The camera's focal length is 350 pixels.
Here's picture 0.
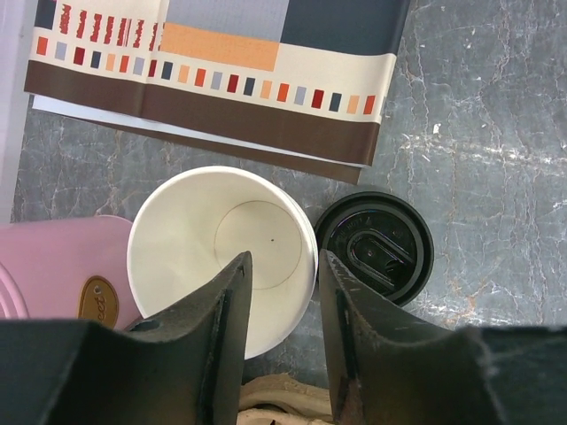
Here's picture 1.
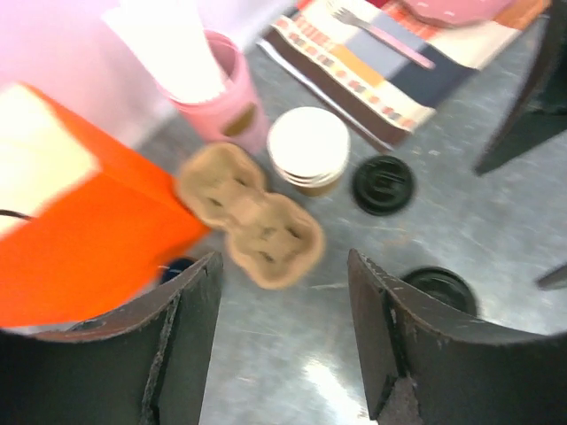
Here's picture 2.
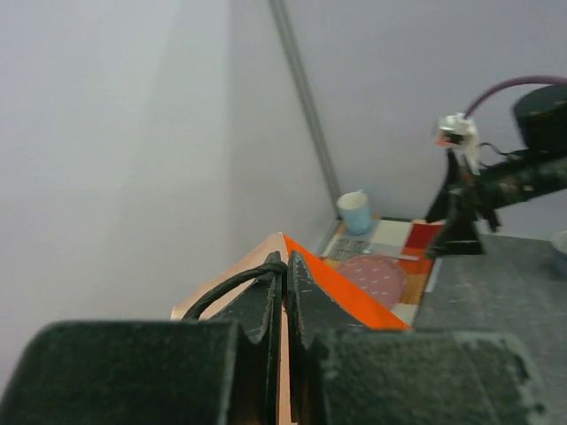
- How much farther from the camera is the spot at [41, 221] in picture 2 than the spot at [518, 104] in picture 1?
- 26.4 cm
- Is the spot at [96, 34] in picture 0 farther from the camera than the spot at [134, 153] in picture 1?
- no
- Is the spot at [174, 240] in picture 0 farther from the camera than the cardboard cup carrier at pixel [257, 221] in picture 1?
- no
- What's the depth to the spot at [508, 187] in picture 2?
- 41.7 cm
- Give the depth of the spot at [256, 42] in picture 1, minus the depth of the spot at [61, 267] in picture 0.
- 39.6 cm
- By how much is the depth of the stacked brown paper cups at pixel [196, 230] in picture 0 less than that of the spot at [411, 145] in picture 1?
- 30.6 cm
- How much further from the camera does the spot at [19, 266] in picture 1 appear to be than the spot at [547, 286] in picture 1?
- 9.3 cm
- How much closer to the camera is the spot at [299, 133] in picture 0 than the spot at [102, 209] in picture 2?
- 26.9 cm
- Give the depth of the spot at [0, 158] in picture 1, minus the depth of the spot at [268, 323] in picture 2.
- 18.9 cm
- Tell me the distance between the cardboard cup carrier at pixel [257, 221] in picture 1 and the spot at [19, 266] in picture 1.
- 24.5 cm
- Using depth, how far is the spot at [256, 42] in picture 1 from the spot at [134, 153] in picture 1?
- 31.4 cm
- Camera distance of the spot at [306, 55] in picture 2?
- 88.3 cm
